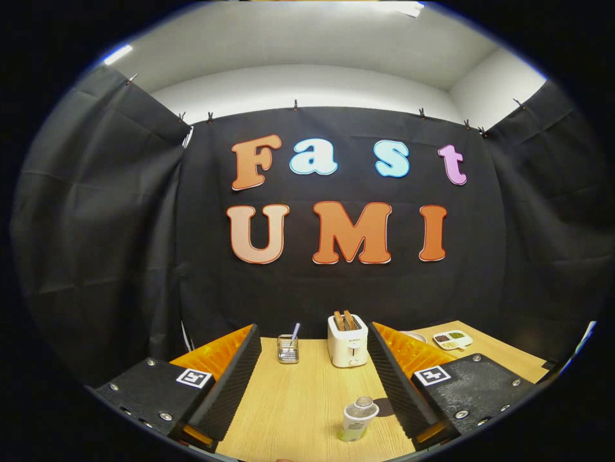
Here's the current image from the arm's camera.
what depth is the white divided dish at column 453, row 340 at
Roughly is fine.
Answer: approximately 0.57 metres
how far away is the spot at column 234, row 255 from the spot at column 357, row 222
Roughly is fine.
Answer: approximately 0.57 metres
How much further away from here is the spot at column 357, row 222 than the white toaster at column 348, row 341? Roughly is fine.
Answer: approximately 0.36 metres
How far does the spot at column 231, row 113 sit from the spot at column 264, row 361? Roughly is fine.
Answer: approximately 1.50 metres
